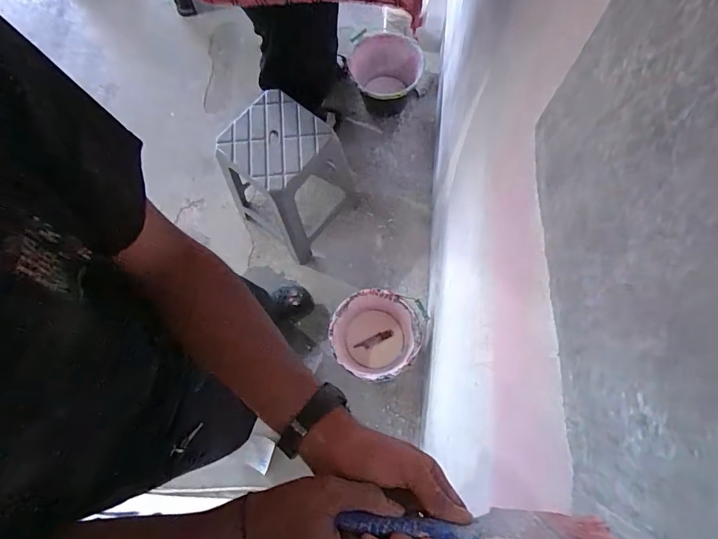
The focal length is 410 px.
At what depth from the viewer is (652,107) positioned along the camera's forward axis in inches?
12.01

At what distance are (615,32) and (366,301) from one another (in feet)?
3.397

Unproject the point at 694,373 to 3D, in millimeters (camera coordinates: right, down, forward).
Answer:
(197, 61, 243)

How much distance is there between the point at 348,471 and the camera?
357 mm

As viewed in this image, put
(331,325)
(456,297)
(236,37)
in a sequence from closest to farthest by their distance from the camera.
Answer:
(456,297) → (331,325) → (236,37)

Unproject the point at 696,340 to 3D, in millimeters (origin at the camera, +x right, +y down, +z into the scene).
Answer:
(199, 42, 244)

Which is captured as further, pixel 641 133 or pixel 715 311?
pixel 641 133

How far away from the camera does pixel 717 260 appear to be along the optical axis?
23.3 cm

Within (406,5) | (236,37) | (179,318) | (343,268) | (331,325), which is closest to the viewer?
(179,318)

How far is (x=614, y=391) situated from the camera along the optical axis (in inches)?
12.50

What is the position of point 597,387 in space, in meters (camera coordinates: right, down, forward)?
(0.199, 0.098, 0.345)

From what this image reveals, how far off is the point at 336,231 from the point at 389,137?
444 millimetres

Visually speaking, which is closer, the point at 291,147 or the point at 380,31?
the point at 291,147

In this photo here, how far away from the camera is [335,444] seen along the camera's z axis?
366 millimetres

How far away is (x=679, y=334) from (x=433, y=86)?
1.658 m

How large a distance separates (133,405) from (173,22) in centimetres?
205.7

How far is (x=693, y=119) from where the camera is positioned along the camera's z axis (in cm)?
25.9

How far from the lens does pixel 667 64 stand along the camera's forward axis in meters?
0.293

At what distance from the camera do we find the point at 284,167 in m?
1.157

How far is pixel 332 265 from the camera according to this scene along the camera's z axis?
61.91 inches

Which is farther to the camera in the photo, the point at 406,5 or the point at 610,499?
the point at 406,5

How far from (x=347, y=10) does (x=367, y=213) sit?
0.844 meters

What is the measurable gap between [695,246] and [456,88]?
166.6cm
